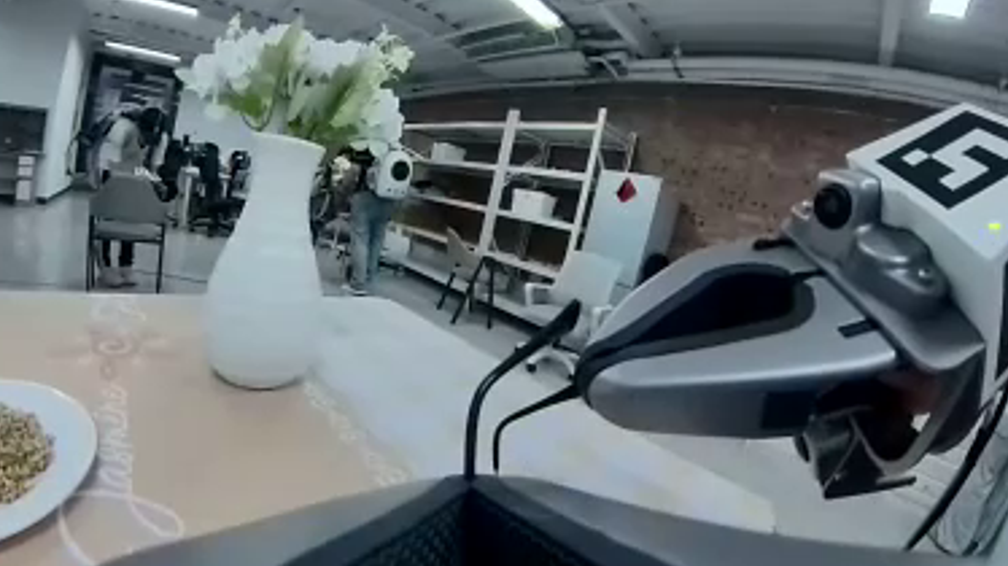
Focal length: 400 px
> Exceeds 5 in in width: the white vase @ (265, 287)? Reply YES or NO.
NO
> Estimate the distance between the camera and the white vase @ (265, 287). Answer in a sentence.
The white vase @ (265, 287) has a depth from the camera of 11.5 in.
